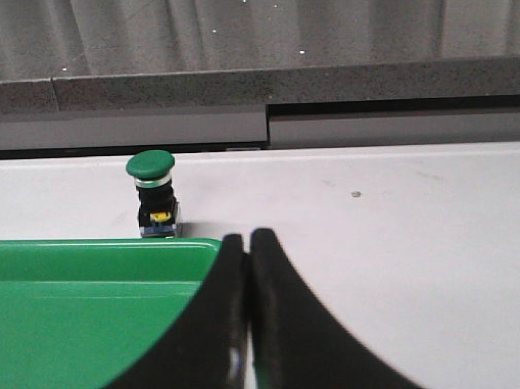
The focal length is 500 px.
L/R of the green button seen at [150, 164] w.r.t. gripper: left
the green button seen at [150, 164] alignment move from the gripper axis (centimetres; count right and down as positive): [-8, 9]
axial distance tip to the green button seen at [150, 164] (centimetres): 26
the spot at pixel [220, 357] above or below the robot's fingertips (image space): below
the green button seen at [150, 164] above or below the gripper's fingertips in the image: above
